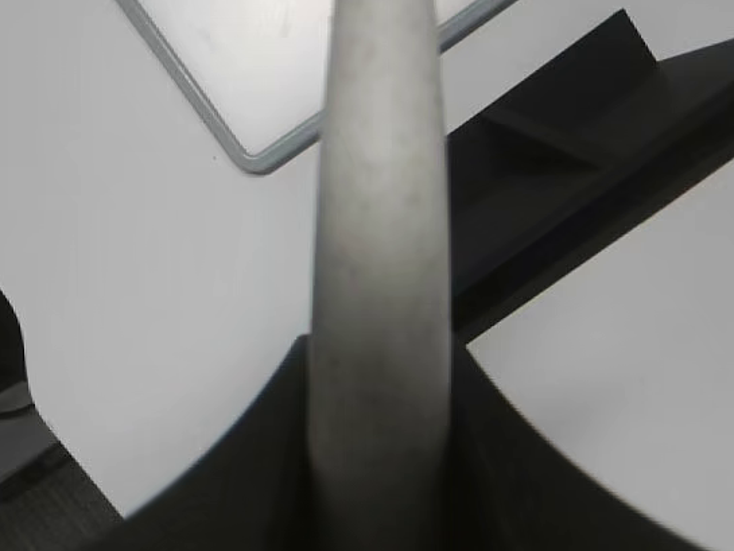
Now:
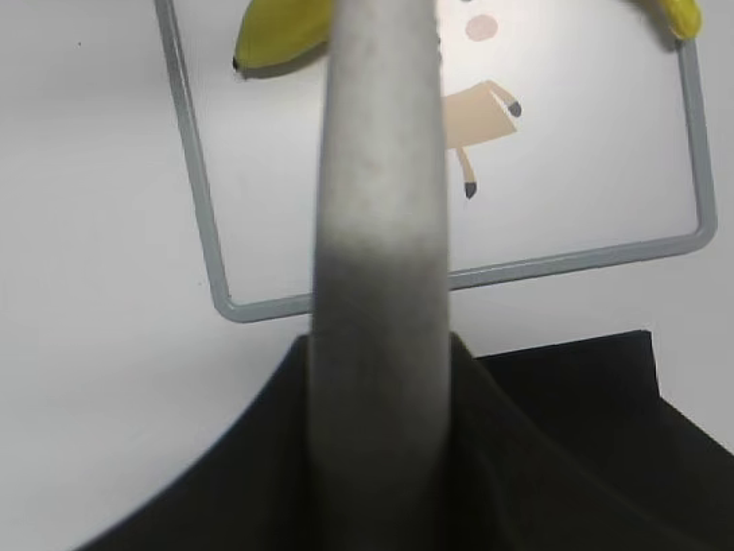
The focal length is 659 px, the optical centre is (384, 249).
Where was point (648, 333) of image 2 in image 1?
[625, 12]
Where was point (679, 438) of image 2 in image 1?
[687, 65]
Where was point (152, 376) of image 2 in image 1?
[208, 254]
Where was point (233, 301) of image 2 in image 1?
[247, 151]
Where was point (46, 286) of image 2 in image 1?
[77, 215]
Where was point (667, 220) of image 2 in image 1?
out of view
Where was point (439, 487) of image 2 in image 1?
on the gripper
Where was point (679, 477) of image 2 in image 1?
[698, 74]
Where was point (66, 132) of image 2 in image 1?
[29, 65]
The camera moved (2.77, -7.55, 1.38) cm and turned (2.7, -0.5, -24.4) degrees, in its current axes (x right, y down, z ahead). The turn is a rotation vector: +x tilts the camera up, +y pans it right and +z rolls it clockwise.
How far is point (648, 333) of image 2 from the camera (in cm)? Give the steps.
In image 1: (625, 12)
Lens distortion: small
Corrected for the turn = (625, 12) rotated by (-2.7, 0.5, 24.4) degrees = (698, 165)
Parallax in y = 165 - 333 = -168 px
Pixels from centre = 165 - 249 = -84 px
Depth = (focal length × move down - pixels from centre × move ahead) / parallax = (659 × (-7.55) - (-84) × 1.38) / (-168) = (-4975.45 - (-115.92)) / (-168) = -4859.53 / (-168) = 28.9 cm
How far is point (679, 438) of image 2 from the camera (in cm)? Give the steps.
In image 1: (687, 65)
Lens distortion: small
Corrected for the turn = (687, 65) rotated by (-2.7, 0.5, 24.4) degrees = (734, 238)
Parallax in y = 238 - 438 = -200 px
Pixels from centre = 238 - 249 = -11 px
Depth = (focal length × move down - pixels from centre × move ahead) / parallax = (659 × (-7.55) - (-11) × 1.38) / (-200) = (-4975.45 - (-15.18)) / (-200) = -4960.27 / (-200) = 24.8 cm
